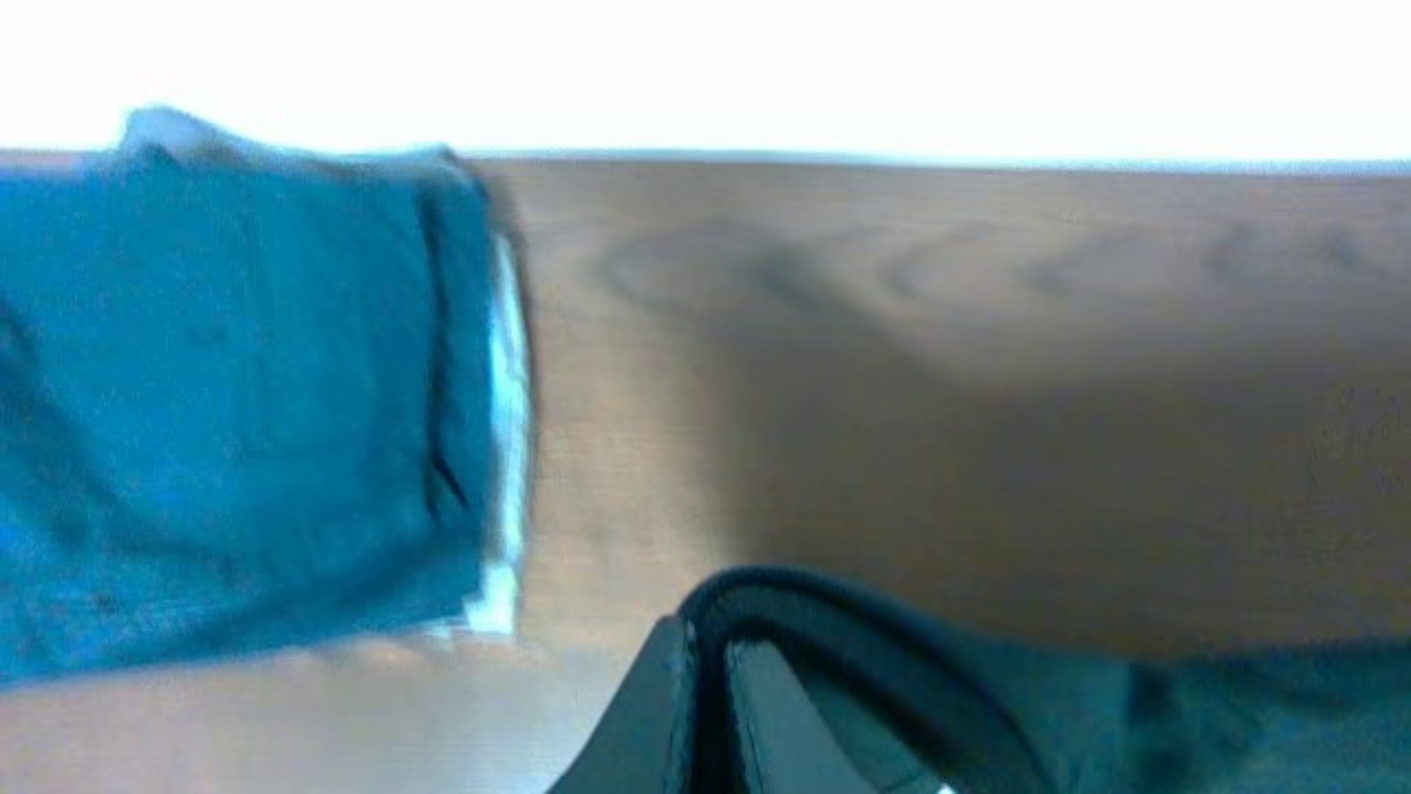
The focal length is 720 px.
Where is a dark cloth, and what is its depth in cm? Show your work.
Position in the image: (248, 464)
Edge pixels: (246, 168), (246, 651)
Span in pixels = 651 − 168 = 483 px
Real span ≈ 25.9 cm
Depth = focal length × real span / span in pixels = 720 × 25.9 / 483 = 38.6 cm
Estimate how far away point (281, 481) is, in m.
0.368
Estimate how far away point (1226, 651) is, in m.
0.437
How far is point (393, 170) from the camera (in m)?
0.426
